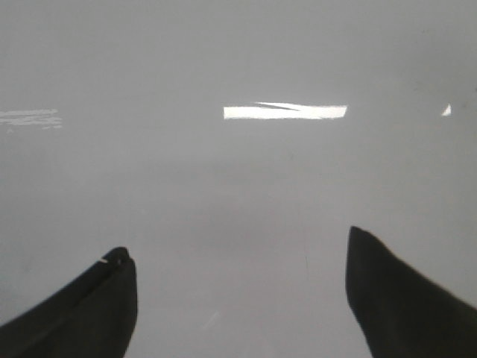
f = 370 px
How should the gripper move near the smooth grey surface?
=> Approach it slowly and press lightly so the fingertips don't scratch it.
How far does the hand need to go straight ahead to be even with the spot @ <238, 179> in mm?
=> 272 millimetres
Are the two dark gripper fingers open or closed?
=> Open
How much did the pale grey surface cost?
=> The photo can't show what the surface cost.
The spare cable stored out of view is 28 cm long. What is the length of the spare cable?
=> 28 cm
